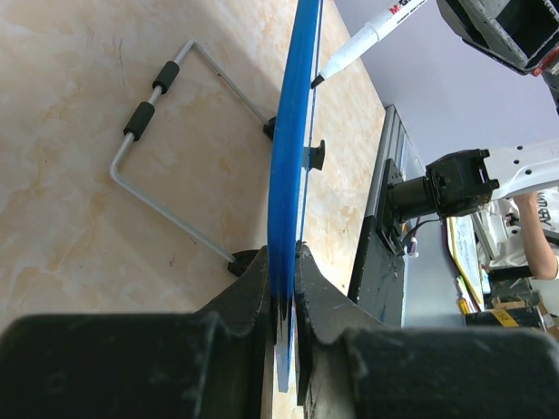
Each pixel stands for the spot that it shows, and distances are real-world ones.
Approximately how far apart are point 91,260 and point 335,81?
0.461 m

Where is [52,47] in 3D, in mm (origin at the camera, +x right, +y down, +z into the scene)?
(-122, -87, 189)

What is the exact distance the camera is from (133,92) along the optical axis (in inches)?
8.88

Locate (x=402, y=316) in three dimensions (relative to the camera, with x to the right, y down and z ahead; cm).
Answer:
(17.6, 15.3, 50.5)

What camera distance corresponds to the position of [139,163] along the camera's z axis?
21.6cm

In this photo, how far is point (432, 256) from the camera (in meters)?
0.735

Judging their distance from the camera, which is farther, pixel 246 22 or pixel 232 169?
pixel 246 22

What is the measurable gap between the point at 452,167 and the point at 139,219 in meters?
0.444

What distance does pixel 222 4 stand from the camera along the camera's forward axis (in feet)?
1.102

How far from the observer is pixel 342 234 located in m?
0.425

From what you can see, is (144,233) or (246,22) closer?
(144,233)

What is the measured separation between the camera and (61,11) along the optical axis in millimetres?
198

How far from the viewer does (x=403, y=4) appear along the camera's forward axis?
15.0 cm

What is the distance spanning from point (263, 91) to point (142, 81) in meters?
0.149

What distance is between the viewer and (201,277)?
0.763 ft

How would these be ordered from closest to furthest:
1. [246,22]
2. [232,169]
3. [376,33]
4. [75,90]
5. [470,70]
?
[376,33], [75,90], [232,169], [246,22], [470,70]

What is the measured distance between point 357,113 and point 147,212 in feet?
1.519
